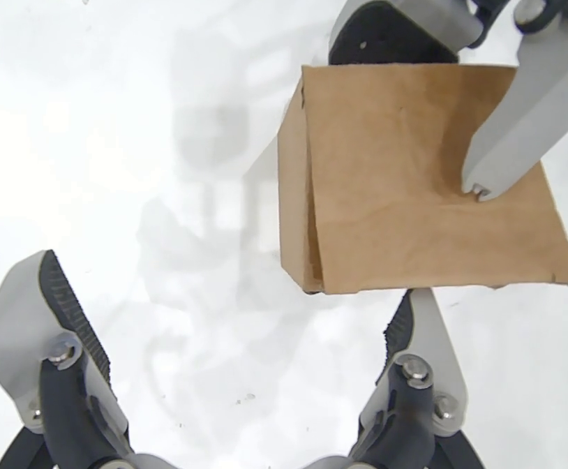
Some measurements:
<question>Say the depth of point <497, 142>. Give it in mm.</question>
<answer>101</answer>
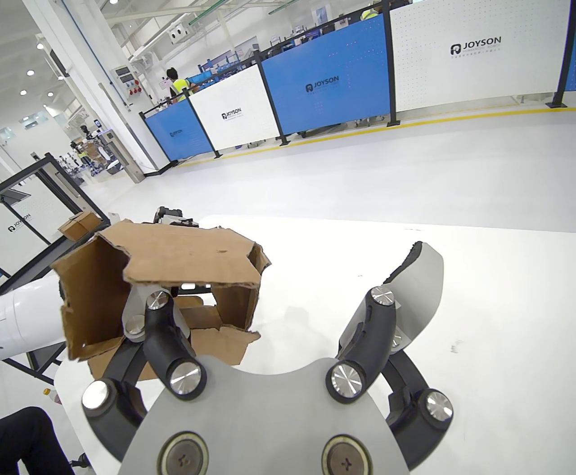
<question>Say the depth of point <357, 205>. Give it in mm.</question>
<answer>1561</answer>
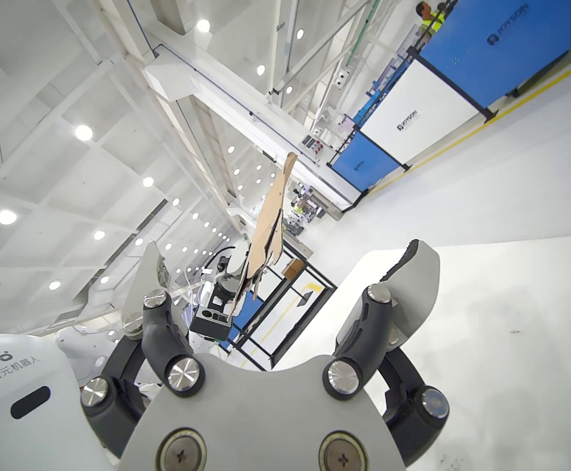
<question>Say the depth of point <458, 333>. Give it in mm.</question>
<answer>286</answer>
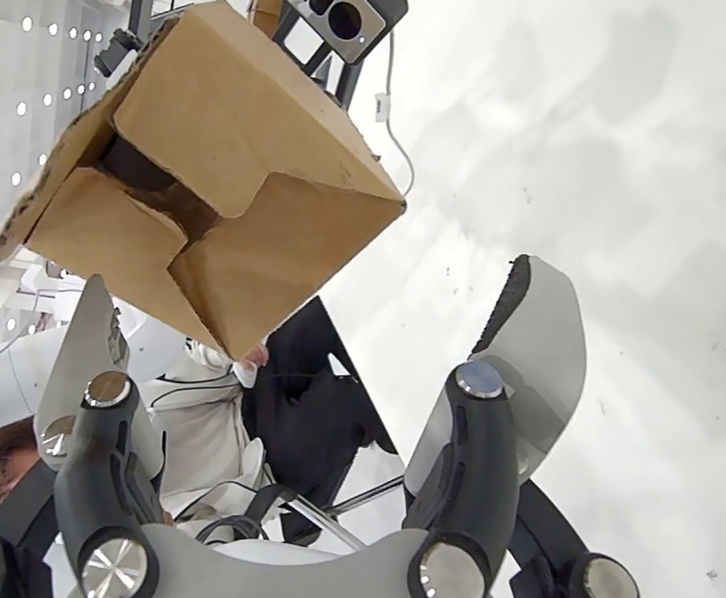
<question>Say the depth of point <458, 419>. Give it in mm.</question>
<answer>82</answer>
